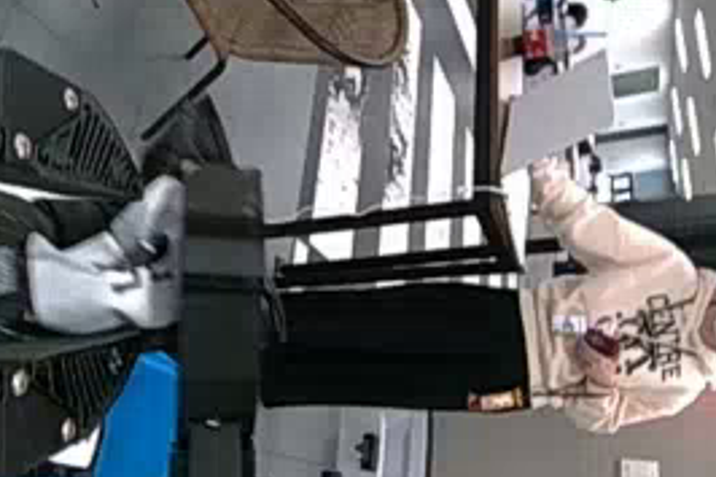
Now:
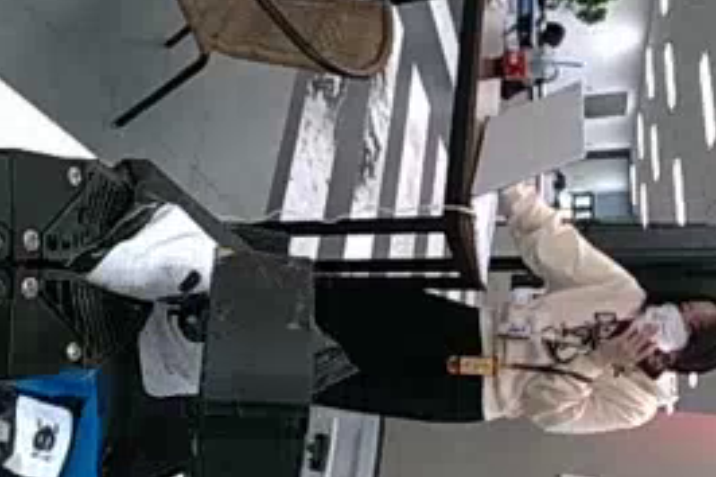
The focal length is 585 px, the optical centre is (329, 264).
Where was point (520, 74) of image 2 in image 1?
[542, 50]
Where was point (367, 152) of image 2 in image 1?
[394, 149]
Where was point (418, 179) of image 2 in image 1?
[448, 172]
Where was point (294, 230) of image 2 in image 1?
[327, 226]
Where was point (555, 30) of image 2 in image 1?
[578, 11]
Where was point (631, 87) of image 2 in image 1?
[662, 61]
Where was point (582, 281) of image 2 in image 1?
[627, 261]
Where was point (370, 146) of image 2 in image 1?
[396, 143]
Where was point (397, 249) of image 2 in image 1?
[432, 239]
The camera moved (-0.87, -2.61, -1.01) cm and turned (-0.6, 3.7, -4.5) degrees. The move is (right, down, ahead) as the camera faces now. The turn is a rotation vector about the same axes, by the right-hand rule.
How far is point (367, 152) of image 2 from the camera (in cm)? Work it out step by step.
In image 1: (394, 149)
Lens distortion: small
With the camera's turn undone = (394, 149) rotated by (0.6, -3.7, 4.5) degrees = (365, 147)
Disparity in y = 147 − 152 = -5 px, too small to triangulate
Estimated depth ≈ 354.4 cm
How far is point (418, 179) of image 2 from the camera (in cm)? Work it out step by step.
In image 1: (448, 172)
Lens distortion: small
With the camera's turn undone = (448, 172) rotated by (0.6, -3.7, 4.5) degrees = (416, 175)
Disparity in y = 175 − 179 = -4 px, too small to triangulate
Estimated depth ≈ 461.5 cm
